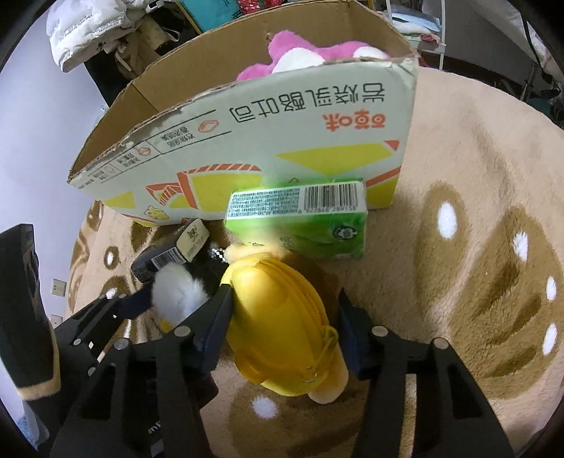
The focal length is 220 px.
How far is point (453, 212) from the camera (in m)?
0.12
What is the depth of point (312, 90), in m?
0.06
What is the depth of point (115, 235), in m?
0.24
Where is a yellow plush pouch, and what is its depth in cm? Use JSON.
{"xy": [282, 328], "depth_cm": 9.0}
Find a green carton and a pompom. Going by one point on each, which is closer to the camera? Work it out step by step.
Green carton: at (300, 218), depth: about 10.5 cm
Pompom: at (176, 291), depth: about 13.1 cm
Comparison: 10.5 < 13.1
Closer: green carton
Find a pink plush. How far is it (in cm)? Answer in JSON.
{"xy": [307, 53], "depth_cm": 9.3}
